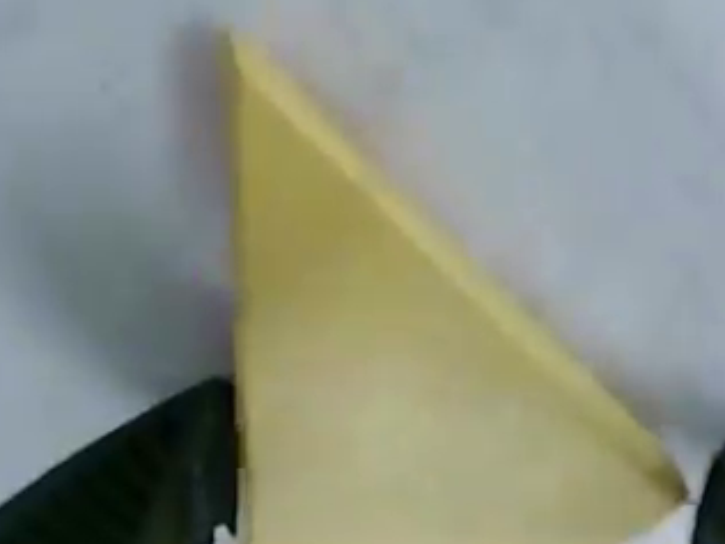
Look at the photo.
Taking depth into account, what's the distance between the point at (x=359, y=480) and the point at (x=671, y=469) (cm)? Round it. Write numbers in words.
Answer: Four centimetres.
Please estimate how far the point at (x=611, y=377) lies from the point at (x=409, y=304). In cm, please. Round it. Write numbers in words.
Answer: Three centimetres.
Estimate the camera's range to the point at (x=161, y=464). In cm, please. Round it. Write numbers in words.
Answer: Eleven centimetres.
